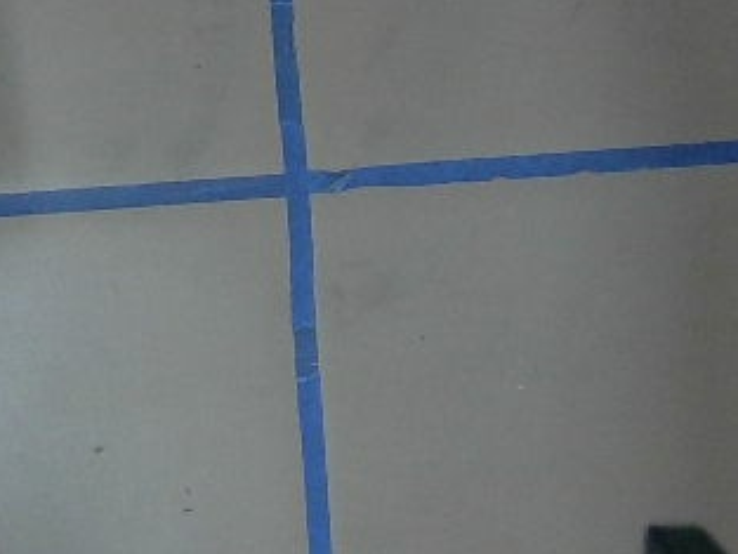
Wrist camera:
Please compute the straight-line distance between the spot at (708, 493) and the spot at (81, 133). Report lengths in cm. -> 31.4 centimeters
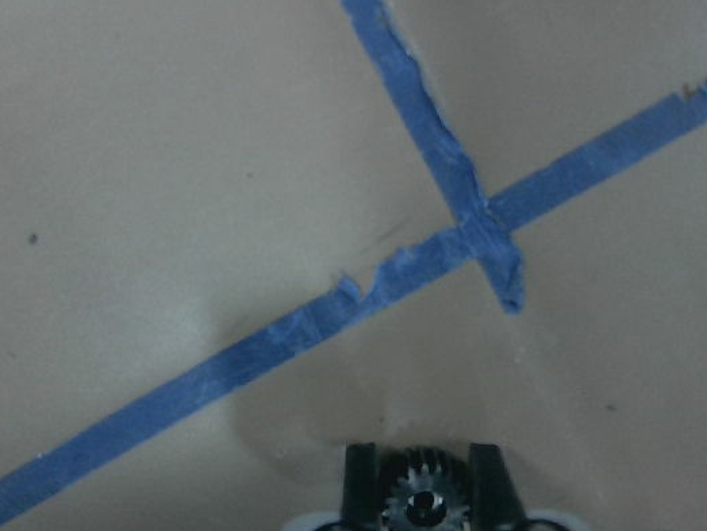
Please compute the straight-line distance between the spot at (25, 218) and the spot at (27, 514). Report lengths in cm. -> 7.3 centimeters
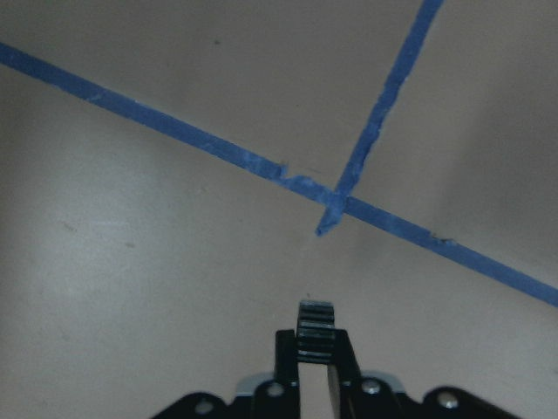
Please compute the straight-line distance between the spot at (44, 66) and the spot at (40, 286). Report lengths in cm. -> 12.0 centimeters
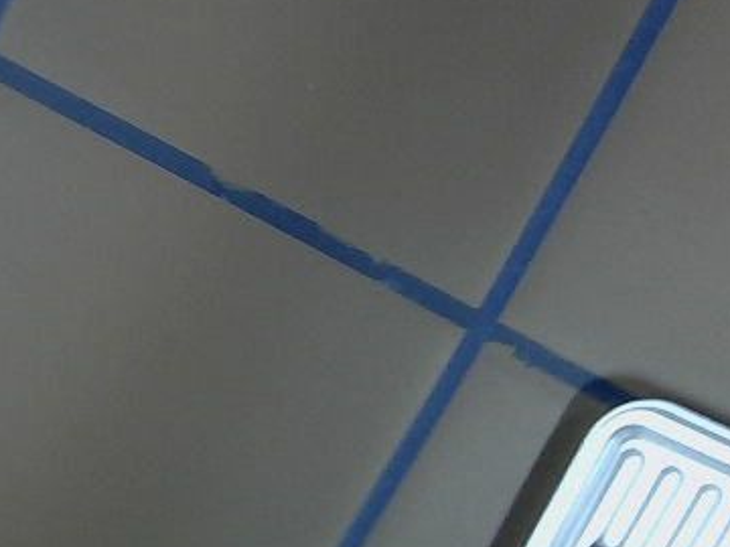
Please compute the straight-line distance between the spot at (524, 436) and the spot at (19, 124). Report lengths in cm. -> 25.1 centimeters
